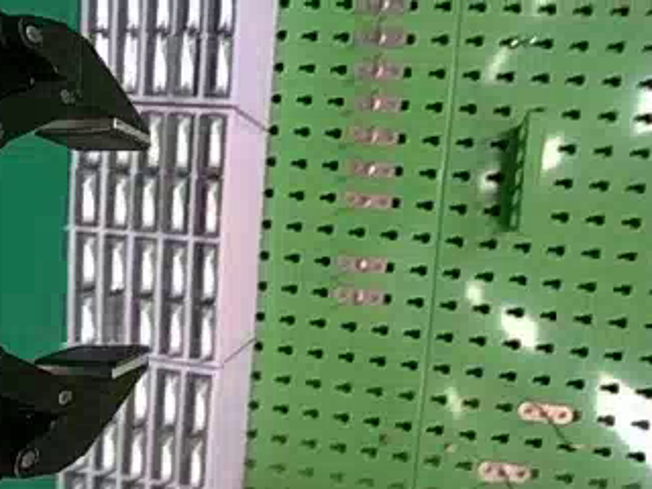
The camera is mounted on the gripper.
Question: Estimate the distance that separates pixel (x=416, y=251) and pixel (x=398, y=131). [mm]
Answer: 185 mm

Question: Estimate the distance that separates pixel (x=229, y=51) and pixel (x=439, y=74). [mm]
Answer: 318 mm

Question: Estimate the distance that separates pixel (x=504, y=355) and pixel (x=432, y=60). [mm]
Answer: 458 mm

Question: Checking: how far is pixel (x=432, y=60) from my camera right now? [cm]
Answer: 65.4 cm

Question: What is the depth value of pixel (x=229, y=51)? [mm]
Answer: 543 mm

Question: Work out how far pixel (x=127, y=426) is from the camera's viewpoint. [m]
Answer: 0.580 m

